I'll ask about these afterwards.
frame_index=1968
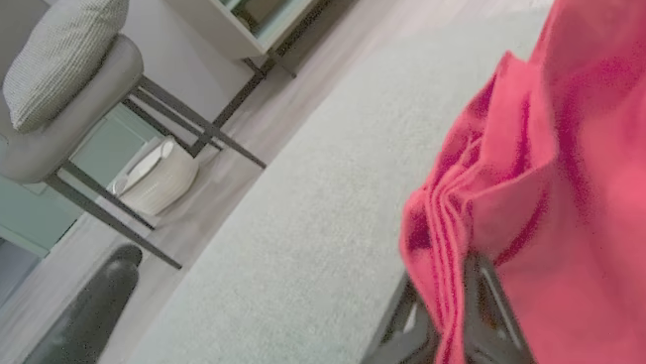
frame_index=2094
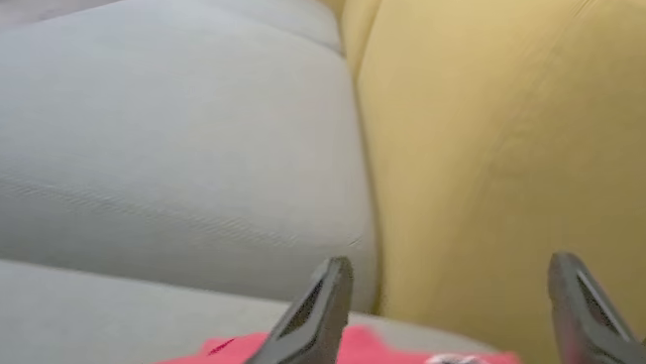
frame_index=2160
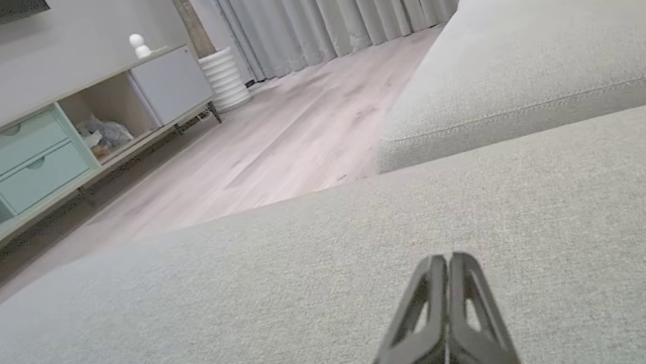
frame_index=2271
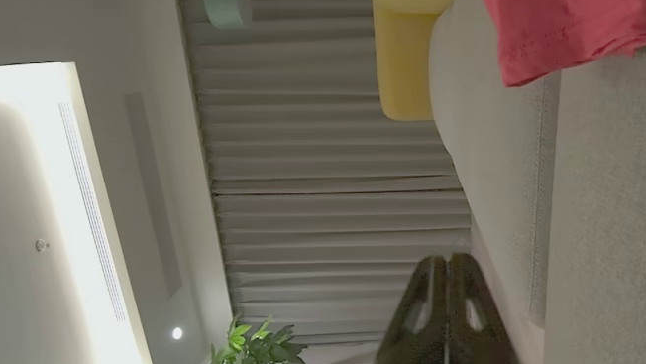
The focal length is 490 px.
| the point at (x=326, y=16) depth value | 3527 mm |
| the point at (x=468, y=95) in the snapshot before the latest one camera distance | 645 mm |
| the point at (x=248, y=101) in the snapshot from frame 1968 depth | 2217 mm |
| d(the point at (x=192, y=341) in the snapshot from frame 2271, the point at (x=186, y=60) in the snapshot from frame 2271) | 2153 mm |
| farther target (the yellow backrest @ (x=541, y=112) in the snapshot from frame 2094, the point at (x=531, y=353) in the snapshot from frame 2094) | The point at (x=531, y=353) in the snapshot from frame 2094 |
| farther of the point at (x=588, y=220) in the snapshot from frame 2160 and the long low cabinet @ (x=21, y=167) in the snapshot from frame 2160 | The long low cabinet @ (x=21, y=167) in the snapshot from frame 2160 |
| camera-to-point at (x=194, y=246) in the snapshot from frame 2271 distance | 4122 mm |
